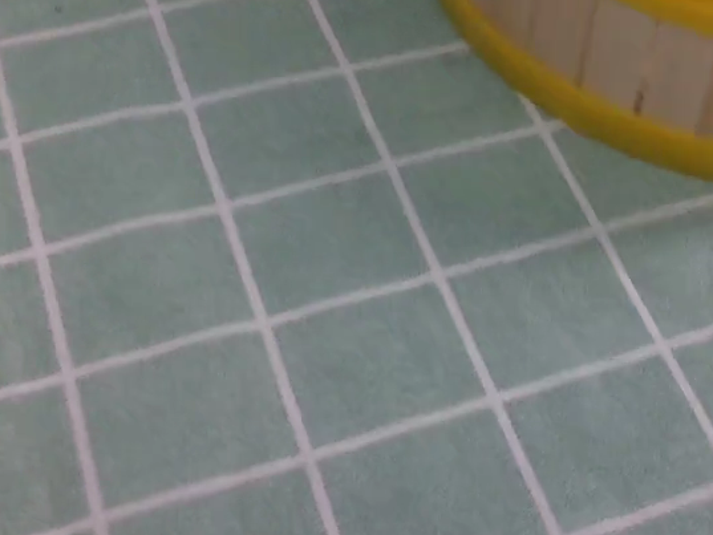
depth to the spot at [632, 389] = 30.2 centimeters
camera-to-spot at [630, 240] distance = 33.1 centimeters
more distant of the spot at [304, 363] / the spot at [84, 51] = The spot at [84, 51]
line length the spot at [657, 344] to the spot at [84, 51] = 19.2 centimeters
